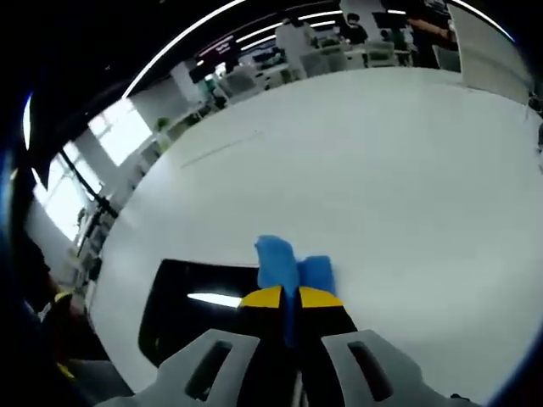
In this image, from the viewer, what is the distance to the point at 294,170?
0.251 metres

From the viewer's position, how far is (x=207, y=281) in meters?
0.174

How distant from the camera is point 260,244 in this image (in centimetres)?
13.2

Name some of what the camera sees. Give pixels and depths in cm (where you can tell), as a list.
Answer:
- blue cloth (293, 268): 11.5 cm
- mirror (191, 309)

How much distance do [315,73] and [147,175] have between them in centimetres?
155.9

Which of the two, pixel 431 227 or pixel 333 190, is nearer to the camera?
pixel 431 227

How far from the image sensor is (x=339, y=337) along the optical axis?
2.19 inches

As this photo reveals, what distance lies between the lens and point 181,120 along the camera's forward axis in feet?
10.162

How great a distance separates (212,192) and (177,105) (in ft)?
21.149

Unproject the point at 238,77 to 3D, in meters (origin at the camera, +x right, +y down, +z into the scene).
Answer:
(-0.466, -1.419, 1.529)

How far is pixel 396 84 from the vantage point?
383mm

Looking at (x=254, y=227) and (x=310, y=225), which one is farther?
(x=254, y=227)

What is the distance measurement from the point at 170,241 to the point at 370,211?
11.72 inches

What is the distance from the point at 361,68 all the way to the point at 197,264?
289.7cm

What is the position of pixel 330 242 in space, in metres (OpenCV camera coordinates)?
(0.045, 0.032, 0.160)

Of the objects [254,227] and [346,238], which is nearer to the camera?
[346,238]

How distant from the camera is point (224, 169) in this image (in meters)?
0.341

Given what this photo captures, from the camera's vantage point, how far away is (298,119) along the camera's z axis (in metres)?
0.378
